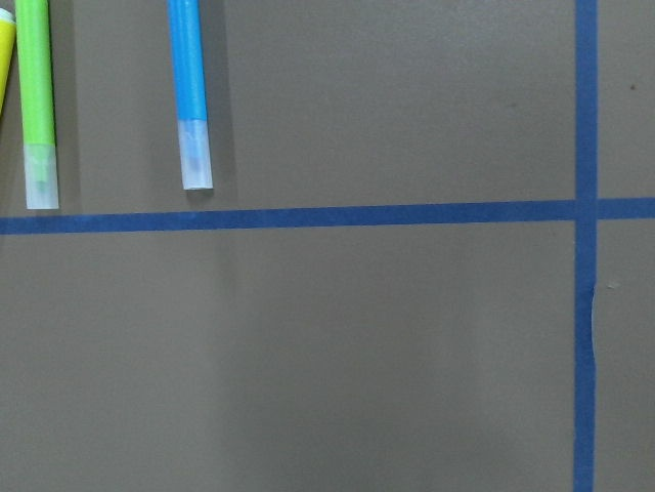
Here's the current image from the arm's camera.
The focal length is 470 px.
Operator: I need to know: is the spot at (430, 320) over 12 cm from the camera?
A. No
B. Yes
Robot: B. Yes
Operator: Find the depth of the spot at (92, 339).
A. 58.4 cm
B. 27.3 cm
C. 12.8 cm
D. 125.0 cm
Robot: B. 27.3 cm
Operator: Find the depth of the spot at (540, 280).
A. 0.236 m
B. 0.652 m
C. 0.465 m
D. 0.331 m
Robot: A. 0.236 m
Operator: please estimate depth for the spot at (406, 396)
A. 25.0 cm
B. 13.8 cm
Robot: A. 25.0 cm
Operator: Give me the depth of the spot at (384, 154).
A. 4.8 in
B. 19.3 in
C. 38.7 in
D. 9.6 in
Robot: D. 9.6 in
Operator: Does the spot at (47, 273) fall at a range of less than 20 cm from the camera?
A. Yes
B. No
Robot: B. No
